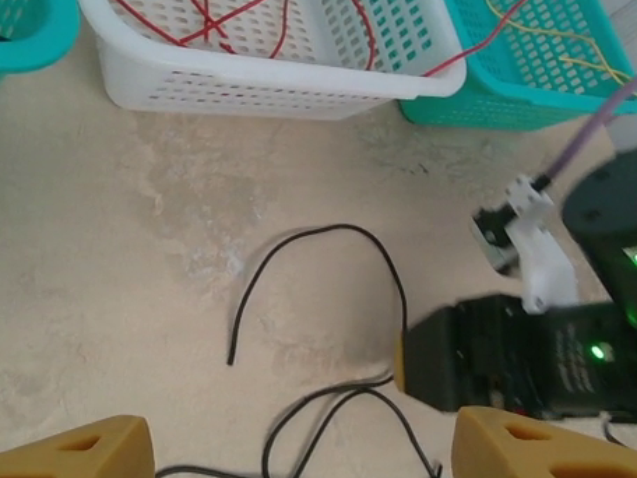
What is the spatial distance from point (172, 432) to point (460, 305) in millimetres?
176

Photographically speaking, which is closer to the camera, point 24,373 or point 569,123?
point 24,373

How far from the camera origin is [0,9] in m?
0.274

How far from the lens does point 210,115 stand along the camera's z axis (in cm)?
38.9

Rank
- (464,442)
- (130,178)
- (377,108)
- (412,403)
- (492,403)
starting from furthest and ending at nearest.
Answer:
(377,108)
(412,403)
(130,178)
(492,403)
(464,442)

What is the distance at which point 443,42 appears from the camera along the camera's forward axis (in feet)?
1.295

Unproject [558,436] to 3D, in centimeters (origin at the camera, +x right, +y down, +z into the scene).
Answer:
(3.4, 2.8, 8.0)

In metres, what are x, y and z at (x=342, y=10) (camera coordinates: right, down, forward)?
(0.020, -0.193, 0.458)

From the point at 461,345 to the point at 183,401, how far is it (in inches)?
6.30

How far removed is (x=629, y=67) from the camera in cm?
55.2

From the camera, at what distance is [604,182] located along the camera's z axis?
0.775 ft

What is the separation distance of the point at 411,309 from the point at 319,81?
0.199 meters

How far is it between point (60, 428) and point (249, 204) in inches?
7.18

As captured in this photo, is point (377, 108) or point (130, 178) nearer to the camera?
point (130, 178)

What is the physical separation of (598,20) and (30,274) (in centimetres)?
58.1

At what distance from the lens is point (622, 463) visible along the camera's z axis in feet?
0.238

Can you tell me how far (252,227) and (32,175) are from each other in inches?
5.53

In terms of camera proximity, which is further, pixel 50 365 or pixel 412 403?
pixel 412 403

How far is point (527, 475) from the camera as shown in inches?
2.72

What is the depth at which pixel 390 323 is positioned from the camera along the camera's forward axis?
1.344 ft

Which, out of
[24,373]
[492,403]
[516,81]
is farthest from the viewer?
[516,81]

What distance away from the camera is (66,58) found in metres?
0.343

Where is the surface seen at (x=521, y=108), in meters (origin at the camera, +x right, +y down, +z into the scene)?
(0.176, -0.113, 0.479)
